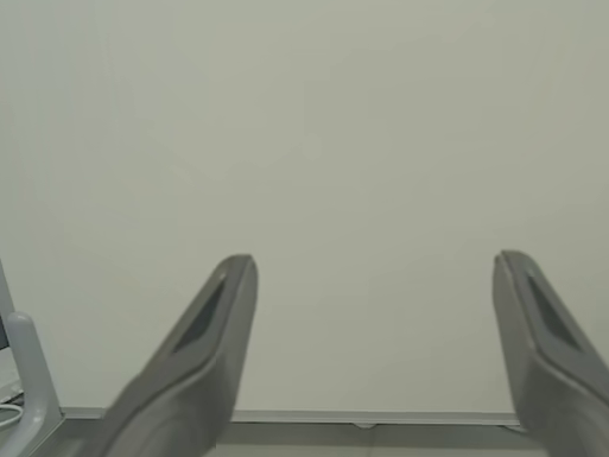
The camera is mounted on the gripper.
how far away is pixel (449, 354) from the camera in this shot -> Around 779 millimeters.
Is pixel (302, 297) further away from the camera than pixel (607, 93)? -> yes
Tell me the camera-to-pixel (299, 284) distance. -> Close to 777 millimeters.
